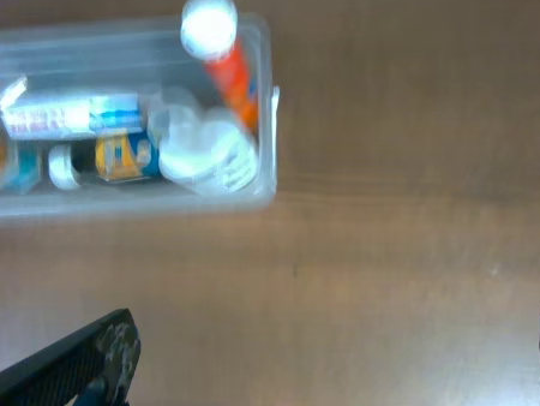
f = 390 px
Question: To center the container at [127, 53] on the gripper's axis, what sideways and vertical motion is required in millimeters? No need to be exact.
Answer: 160 mm to the left, 41 mm up

Question: Determine if the end effector, advanced 110 mm along its pointing direction, would still be short of the container at [127, 53]. (Y/N)
Answer: Y

